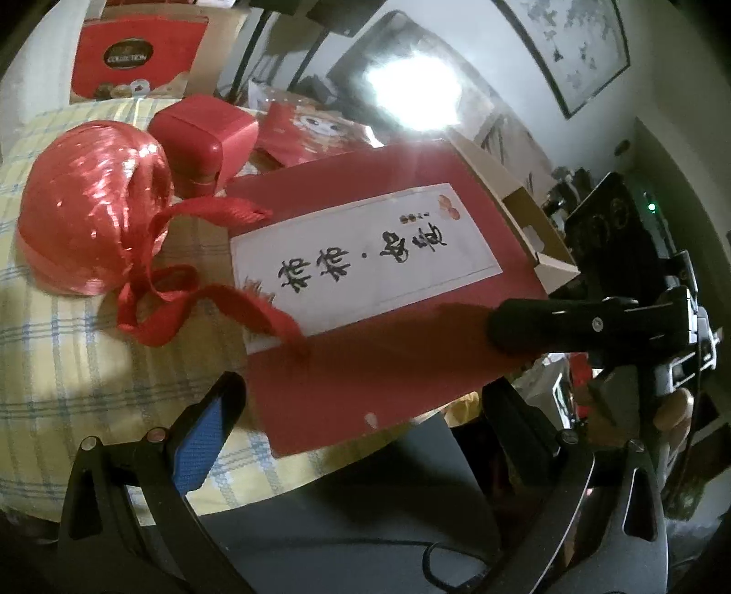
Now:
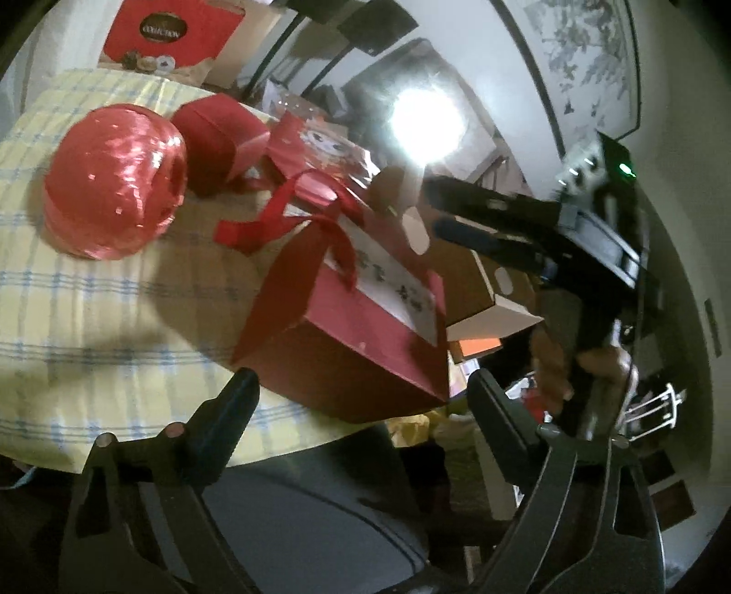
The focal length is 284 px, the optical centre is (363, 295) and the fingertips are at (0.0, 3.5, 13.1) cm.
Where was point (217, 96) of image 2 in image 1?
[194, 98]
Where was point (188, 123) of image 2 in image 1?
[166, 130]
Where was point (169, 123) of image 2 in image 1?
[143, 132]
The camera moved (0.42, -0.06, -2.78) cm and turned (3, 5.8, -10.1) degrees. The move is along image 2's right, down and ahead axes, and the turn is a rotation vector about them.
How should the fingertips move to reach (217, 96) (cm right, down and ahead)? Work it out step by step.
Match in image 1: (194, 98)
Lens distortion: too large to triangulate
Estimated depth ≈ 18.9 cm
Right of the camera ≈ -13.5 cm
Down from the camera ≈ -18.5 cm
Offset = (right, down, depth) − fingertips = (-13.5, -18.5, 18.9) − (0.0, 3.5, 13.1) = (-13.5, -22.0, 5.8) cm
Between the fingers? no
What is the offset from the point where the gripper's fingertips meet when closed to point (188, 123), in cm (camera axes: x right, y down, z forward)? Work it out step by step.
Match in image 1: (166, 130)
Lens distortion: large, but it mostly cancels out here
Corrected for the turn = (166, 130) rotated by (-3, -5.8, 10.1) degrees = (161, 103)
Shift in x = 161 − 188 = -27 px
Pixels from centre = 161 − 363 = -202 px
Depth = (focal length × move right − pixels from centre × move ahead) / shift = (284 × 0.42 − (-202) × (-2.78)) / (-27) = (119.28 − 561.56) / (-27) = -442.28 / (-27) = 16.4 cm
Right of the camera ≈ -14.0 cm
Down from the camera ≈ -13.8 cm
Offset = (right, down, depth) − fingertips = (-14.0, -13.8, 16.4) − (0.0, 3.5, 13.1) = (-14.0, -17.3, 3.3) cm
Between the fingers? no
